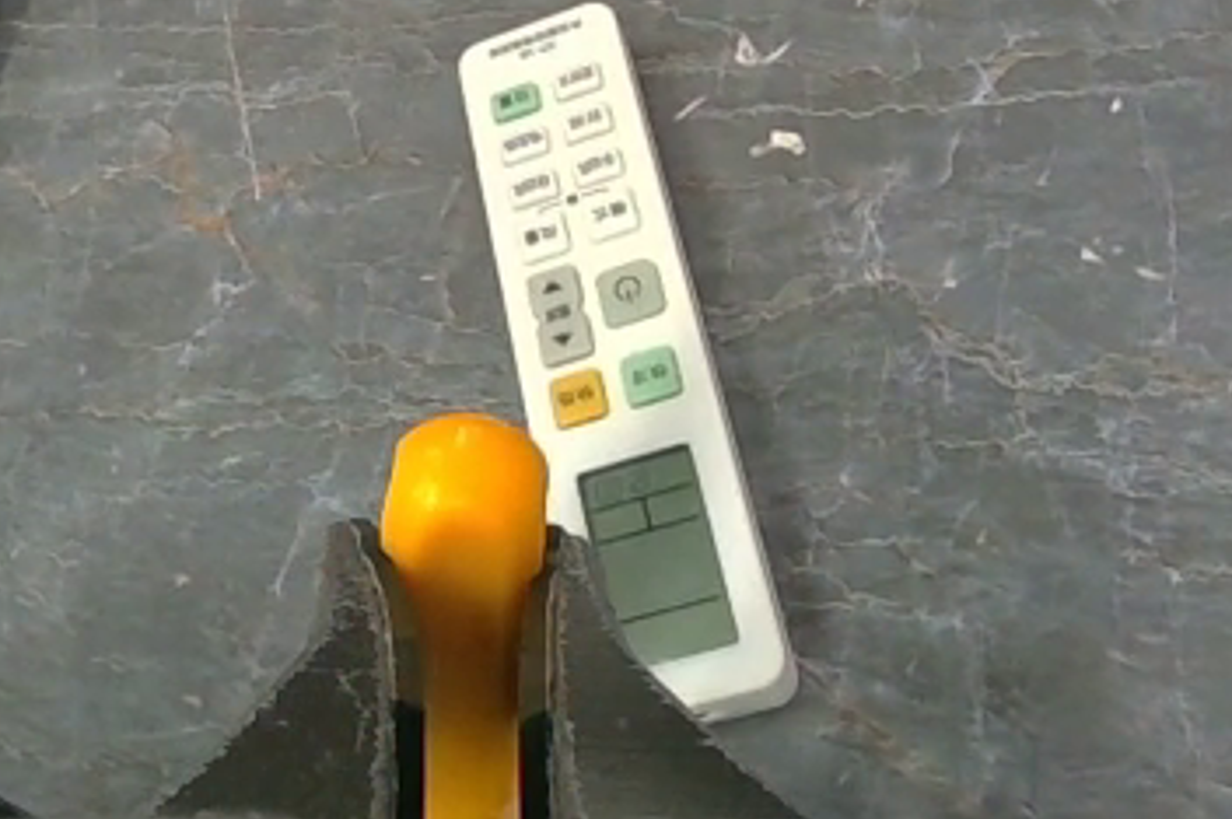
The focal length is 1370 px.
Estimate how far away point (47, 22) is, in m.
0.370
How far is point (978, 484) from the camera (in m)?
0.243
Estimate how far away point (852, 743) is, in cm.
23.3
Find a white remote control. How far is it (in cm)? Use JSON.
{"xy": [600, 302], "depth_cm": 25.8}
